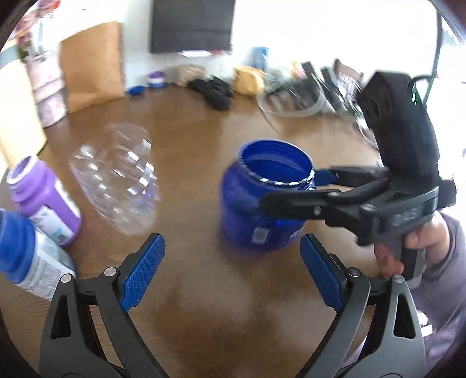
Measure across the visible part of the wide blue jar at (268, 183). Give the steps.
True size ~ 10.2 cm
Edge pixels: (249, 247), (281, 141)
Size in pixels = sqrt((281 - 249)**2 + (247 - 141)**2) = 111 px
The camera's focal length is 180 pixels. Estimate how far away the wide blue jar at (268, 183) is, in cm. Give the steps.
Depth = focal length * true size / size in pixels = 180 * 10.2 / 111 = 16.5 cm
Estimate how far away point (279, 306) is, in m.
0.13
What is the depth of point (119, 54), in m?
0.34
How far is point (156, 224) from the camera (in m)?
0.18
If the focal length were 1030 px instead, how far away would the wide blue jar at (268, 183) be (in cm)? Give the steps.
Depth = focal length * true size / size in pixels = 1030 * 10.2 / 111 = 94.6 cm
